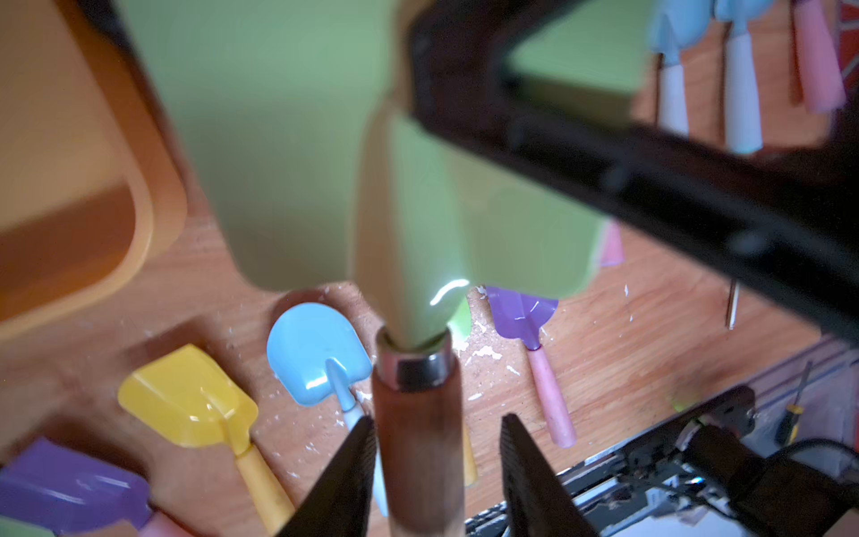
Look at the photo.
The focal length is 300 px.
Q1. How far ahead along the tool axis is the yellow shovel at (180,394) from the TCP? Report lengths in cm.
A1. 10.2 centimeters

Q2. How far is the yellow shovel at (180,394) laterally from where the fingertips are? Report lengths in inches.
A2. left by 7.8 inches

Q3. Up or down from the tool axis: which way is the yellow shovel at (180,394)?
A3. down

